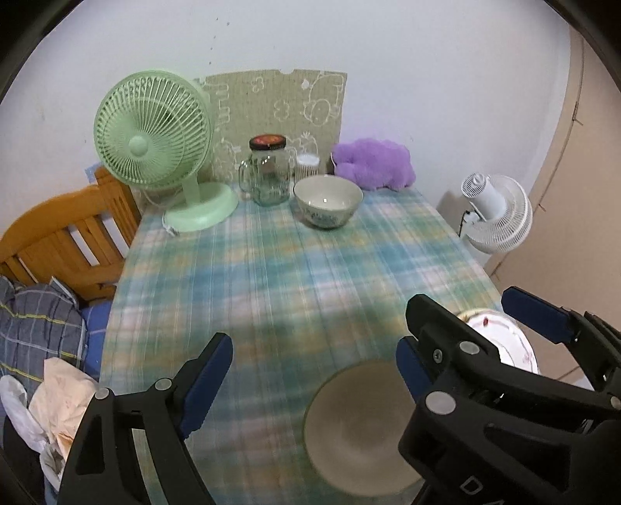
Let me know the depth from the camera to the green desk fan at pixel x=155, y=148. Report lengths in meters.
Close to 0.250 m.
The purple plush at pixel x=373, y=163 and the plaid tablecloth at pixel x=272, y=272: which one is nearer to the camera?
The plaid tablecloth is nearer the lens.
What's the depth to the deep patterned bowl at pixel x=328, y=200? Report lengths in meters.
Estimated at 0.453 m.
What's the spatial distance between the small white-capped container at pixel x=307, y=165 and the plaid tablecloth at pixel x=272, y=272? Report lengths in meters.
Best guess: 0.263 m.
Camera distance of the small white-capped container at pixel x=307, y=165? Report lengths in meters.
Roughly 0.484 m from the viewpoint.
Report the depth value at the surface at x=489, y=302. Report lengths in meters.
I'd estimate 0.351 m.
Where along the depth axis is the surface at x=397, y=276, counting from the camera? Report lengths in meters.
Roughly 0.379 m.
